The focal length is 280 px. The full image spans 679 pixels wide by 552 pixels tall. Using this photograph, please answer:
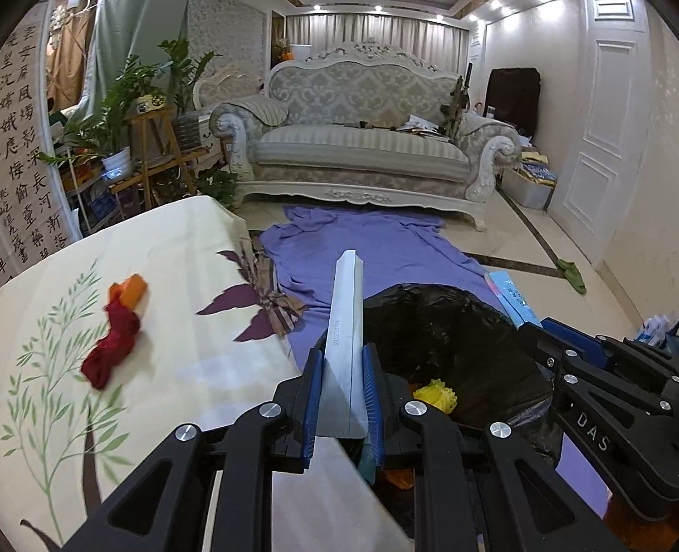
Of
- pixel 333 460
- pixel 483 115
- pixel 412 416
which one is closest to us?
pixel 412 416

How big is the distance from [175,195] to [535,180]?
2.727 m

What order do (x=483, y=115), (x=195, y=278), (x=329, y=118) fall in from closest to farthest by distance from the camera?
(x=195, y=278) → (x=329, y=118) → (x=483, y=115)

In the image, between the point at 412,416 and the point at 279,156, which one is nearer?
the point at 412,416

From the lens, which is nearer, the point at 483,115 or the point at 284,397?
the point at 284,397

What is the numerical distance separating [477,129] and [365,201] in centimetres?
83.7

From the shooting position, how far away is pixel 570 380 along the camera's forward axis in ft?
0.257

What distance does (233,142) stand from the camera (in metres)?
1.482

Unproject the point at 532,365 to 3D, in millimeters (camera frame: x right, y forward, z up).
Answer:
(220, 249, -99)

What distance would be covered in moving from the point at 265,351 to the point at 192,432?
110 mm

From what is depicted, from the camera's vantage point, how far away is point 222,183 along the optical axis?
56.84 inches

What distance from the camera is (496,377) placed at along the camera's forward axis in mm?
290

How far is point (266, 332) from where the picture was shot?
18.3cm

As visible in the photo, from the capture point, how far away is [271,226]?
5.013ft

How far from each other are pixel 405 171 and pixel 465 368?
1344 millimetres

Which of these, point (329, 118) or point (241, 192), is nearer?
point (241, 192)

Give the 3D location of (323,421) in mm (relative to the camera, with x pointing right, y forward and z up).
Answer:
(-7, 105, -60)

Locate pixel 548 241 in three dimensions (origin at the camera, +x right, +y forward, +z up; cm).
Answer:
(155.5, 163.8, 27.8)

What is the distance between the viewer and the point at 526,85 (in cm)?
200.1

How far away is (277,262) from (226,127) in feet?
3.121

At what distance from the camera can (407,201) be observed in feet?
5.175

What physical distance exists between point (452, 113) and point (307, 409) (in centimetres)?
209.3

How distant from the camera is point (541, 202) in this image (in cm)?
203.9
